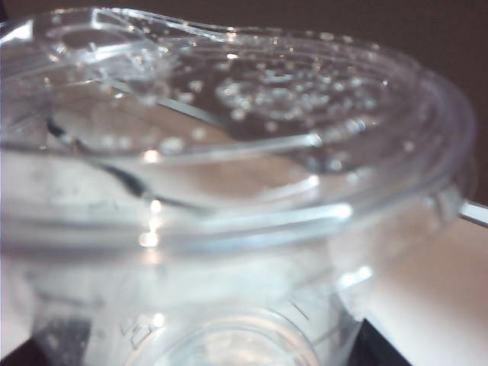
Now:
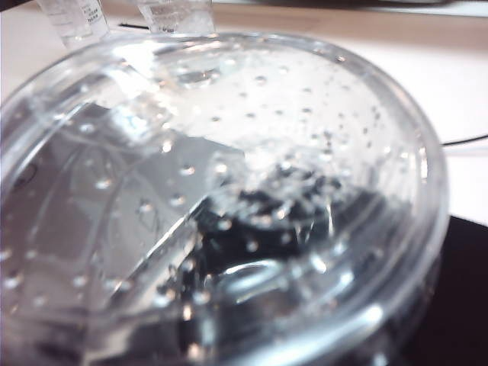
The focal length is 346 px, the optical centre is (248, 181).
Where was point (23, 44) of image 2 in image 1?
out of view
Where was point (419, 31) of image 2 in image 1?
[450, 261]
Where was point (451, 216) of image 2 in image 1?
out of view
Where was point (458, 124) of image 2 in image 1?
out of view
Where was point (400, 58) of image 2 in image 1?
[411, 342]
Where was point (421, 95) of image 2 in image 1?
out of view
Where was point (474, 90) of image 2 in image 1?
out of view
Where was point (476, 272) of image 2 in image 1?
out of view
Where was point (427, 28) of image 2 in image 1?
[464, 257]
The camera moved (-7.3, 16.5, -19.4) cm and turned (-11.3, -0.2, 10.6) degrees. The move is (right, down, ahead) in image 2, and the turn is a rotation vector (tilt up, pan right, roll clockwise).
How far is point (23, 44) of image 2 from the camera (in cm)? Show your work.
Same point in image 1: out of view, so can't triangulate
Estimated depth ≈ 66.7 cm
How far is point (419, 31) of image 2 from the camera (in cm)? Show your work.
Same point in image 1: (450, 261)
Lens distortion: small
With the camera's turn undone = (450, 261) rotated by (11.3, 0.2, -10.6) degrees = (453, 154)
Disparity in y = 154 - 31 = 123 px
Pixels from centre = 154 - 181 = -27 px
Depth = (focal length · move down - pixels from centre · move ahead) / disparity = (346 · 16.5 - (-27) · (-19.4)) / 123 = (5709 - 523.8) / 123 = 5185.2 / 123 = 42.2 cm
